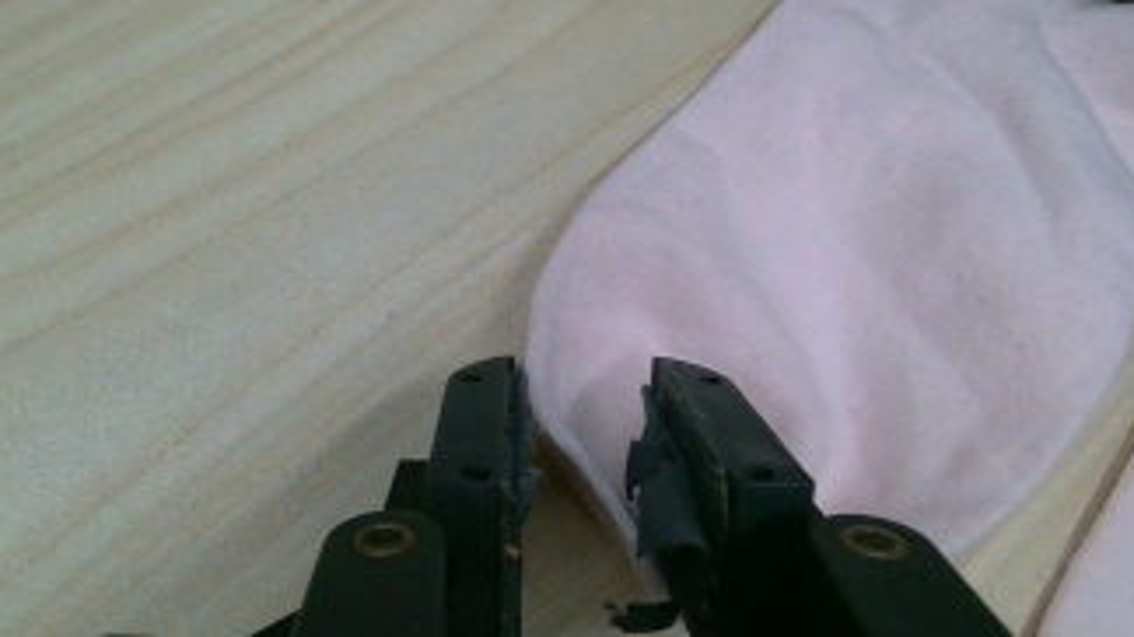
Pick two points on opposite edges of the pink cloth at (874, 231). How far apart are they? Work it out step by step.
Physical span ≈ 8.6 cm
Endpoints: (687, 103), (1103, 388)
Apparent span = √((1103 - 687)² + (388 - 103)²) = 504 px
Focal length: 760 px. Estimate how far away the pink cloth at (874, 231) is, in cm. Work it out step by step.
Distance from the camera = focal length × physical span / apparent span = 760 × 8.6 / 504 = 13.0 cm
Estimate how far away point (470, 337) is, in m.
0.12
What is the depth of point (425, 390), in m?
0.12
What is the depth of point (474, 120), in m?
0.13
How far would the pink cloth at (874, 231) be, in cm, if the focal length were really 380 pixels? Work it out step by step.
Distance from the camera = focal length × physical span / apparent span = 380 × 8.6 / 504 = 6.5 cm
